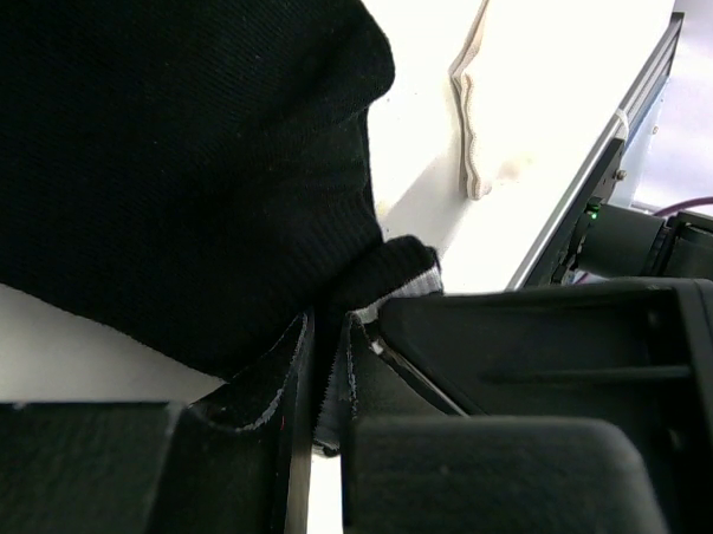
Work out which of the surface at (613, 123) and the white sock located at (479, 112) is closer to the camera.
white sock located at (479, 112)
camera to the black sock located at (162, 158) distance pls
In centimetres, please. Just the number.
9.5
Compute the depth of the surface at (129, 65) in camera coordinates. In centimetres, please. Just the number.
8.3
